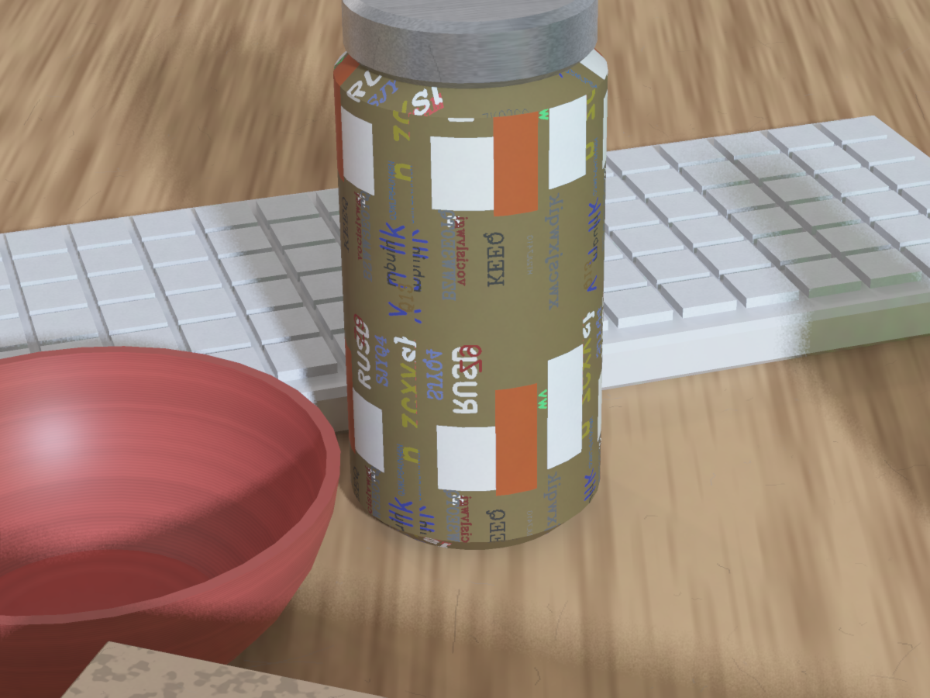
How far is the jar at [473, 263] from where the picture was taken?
479 mm or so.

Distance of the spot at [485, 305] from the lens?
About 484 mm.

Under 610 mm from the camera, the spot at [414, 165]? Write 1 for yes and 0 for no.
1

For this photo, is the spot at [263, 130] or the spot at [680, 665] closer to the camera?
That would be the spot at [680, 665].

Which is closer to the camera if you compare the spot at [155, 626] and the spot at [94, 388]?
The closer one is the spot at [155, 626].

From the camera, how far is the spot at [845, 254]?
Approximately 628 mm.

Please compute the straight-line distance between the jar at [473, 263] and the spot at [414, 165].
About 26 mm apart.

